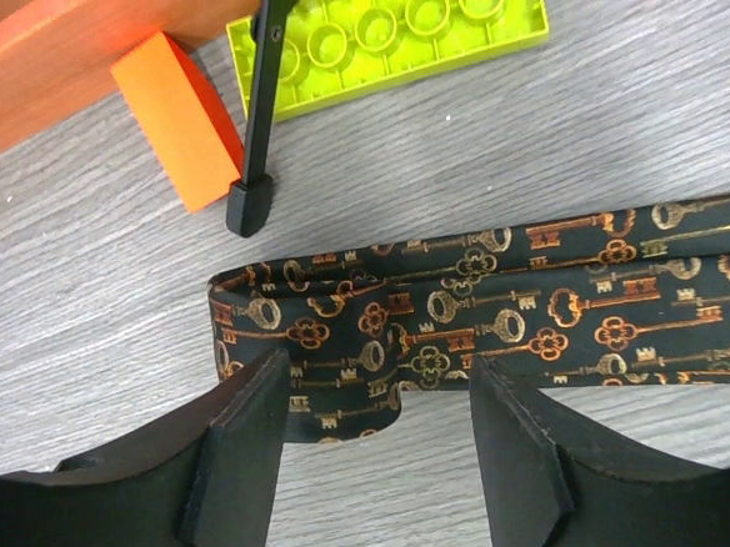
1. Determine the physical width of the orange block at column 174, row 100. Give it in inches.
about 1.1 inches
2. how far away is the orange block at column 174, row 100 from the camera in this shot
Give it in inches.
about 7.0 inches
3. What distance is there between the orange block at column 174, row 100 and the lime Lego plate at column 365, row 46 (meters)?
about 0.066 meters
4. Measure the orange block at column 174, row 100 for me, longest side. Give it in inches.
about 2.1 inches
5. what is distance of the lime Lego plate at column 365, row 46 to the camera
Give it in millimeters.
about 163 millimeters
